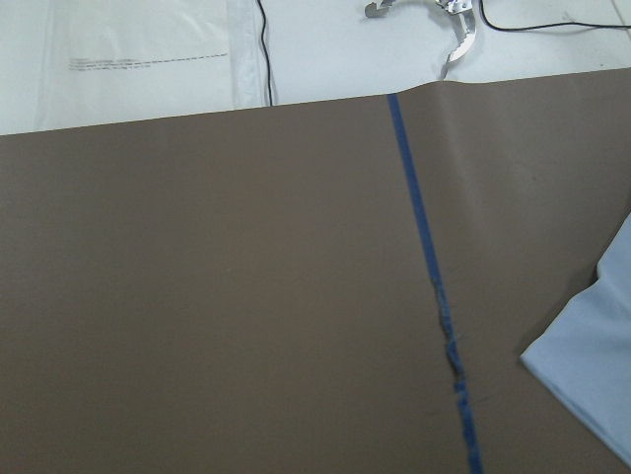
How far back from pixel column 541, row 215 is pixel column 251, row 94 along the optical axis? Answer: Approximately 15.1 centimeters
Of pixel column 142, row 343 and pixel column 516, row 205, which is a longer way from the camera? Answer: Pixel column 516, row 205
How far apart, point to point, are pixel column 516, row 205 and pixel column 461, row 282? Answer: Approximately 9.9 centimeters
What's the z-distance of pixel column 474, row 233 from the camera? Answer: Approximately 42.8 centimeters
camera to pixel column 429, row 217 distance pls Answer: Approximately 43.2 centimeters
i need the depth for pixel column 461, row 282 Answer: Approximately 41.1 centimeters
